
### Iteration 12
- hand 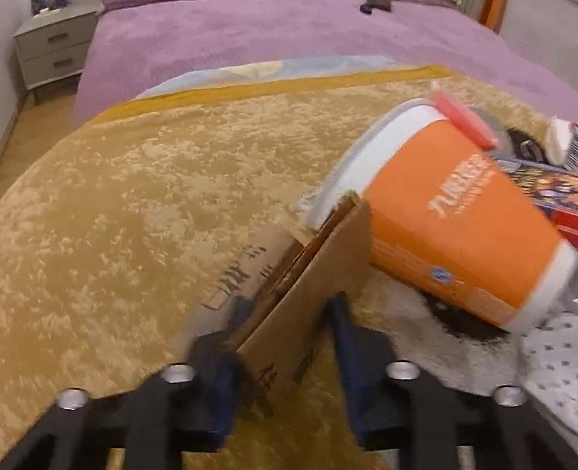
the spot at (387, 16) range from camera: 1101 mm
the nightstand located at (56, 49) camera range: 1320 mm

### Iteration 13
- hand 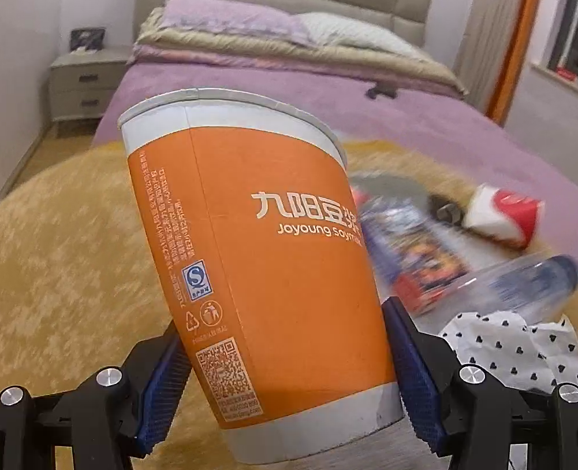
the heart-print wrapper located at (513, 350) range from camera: 122 mm
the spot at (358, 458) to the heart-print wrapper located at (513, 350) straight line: 90 mm

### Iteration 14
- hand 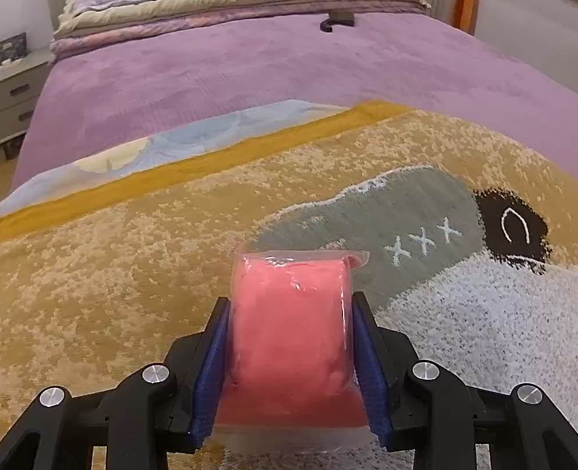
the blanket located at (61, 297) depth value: 133 mm
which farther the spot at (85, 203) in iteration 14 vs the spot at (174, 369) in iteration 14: The spot at (85, 203) in iteration 14
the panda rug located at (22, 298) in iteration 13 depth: 172 mm
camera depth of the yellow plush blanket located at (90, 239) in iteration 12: 155 mm
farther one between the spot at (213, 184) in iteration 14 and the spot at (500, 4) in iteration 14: The spot at (500, 4) in iteration 14
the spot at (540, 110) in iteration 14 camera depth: 742 mm
